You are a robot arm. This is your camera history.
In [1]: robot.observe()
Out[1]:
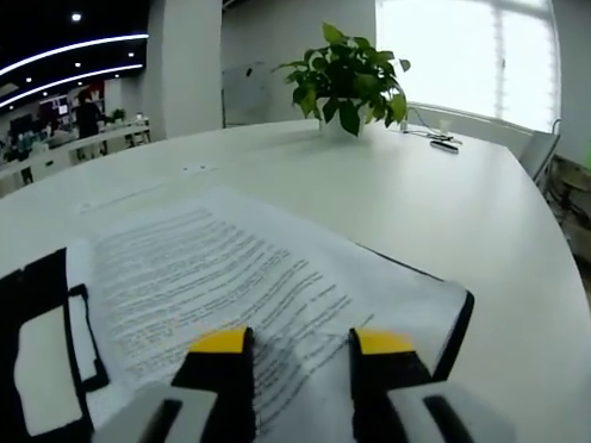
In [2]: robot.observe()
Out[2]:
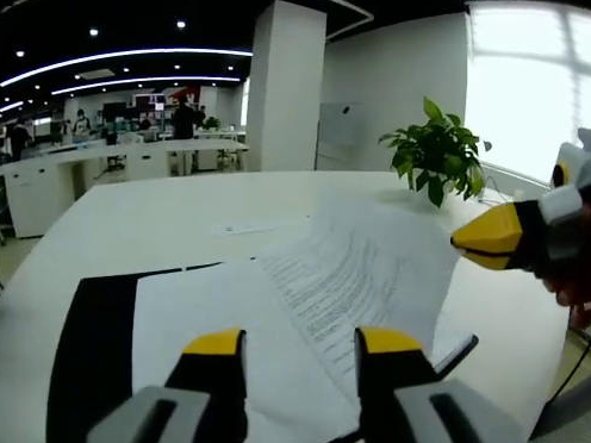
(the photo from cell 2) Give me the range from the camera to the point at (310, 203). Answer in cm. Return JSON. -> {"answer_cm": 72.7}
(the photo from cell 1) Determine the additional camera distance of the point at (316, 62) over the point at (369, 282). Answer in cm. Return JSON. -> {"answer_cm": 51.5}
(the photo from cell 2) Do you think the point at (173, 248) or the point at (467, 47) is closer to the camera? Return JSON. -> {"answer": "point at (173, 248)"}
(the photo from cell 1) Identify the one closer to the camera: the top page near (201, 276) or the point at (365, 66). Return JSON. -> {"answer": "top page near (201, 276)"}
